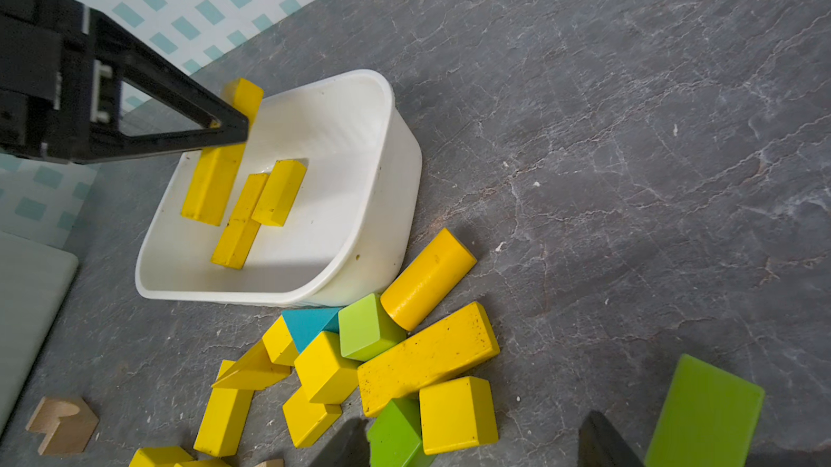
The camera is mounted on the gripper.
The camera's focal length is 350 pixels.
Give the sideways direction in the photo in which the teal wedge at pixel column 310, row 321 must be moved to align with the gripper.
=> Right.
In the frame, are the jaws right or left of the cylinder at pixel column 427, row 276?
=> Right.
